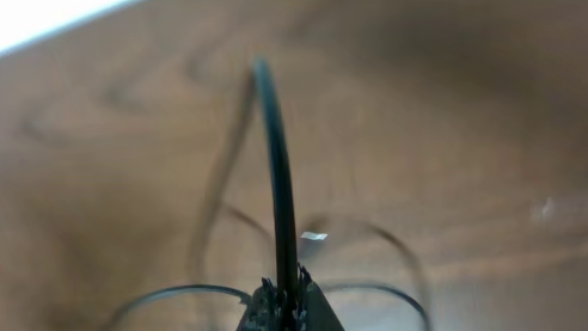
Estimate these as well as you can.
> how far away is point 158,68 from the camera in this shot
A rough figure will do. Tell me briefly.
Point 158,68 sits 16 inches from the camera.
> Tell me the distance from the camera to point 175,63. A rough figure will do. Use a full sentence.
As far as I can tell, point 175,63 is 16 inches from the camera.
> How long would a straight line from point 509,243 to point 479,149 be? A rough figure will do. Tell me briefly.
From point 509,243 to point 479,149 it is 3 inches.
